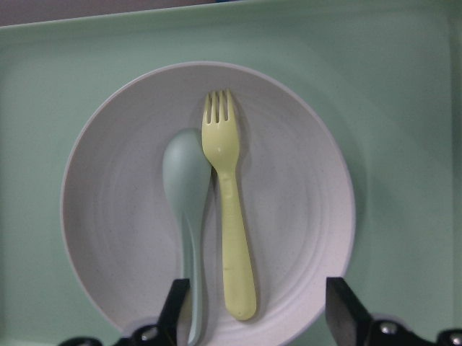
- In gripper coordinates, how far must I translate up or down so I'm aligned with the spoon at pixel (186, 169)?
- Up by 5.4 centimeters.
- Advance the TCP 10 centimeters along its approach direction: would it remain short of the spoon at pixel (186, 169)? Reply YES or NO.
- NO.
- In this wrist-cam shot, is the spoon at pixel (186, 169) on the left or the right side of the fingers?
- Left!
